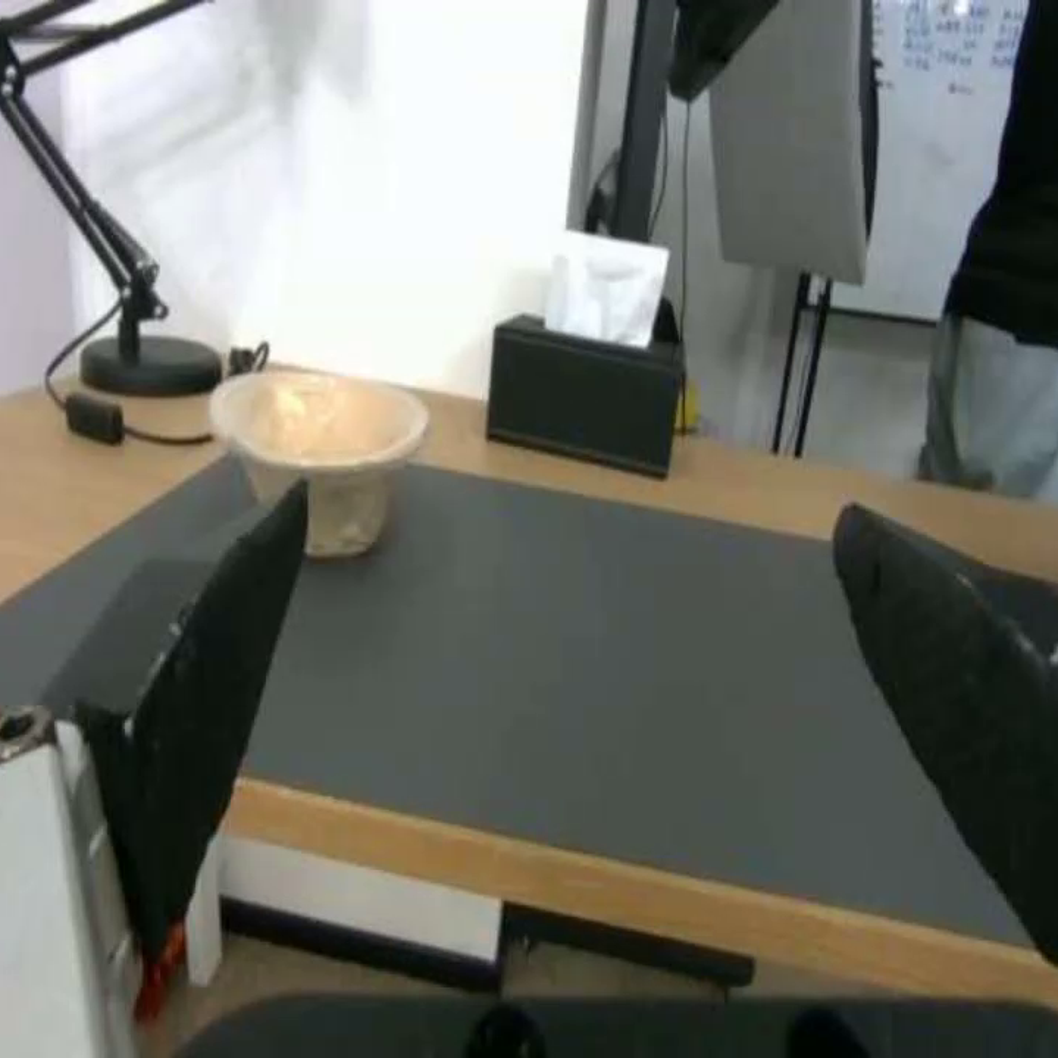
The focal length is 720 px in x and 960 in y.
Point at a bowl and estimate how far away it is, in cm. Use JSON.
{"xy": [334, 431], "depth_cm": 58.8}
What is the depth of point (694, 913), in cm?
31.2
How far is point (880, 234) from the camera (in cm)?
258.1
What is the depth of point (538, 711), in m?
0.390
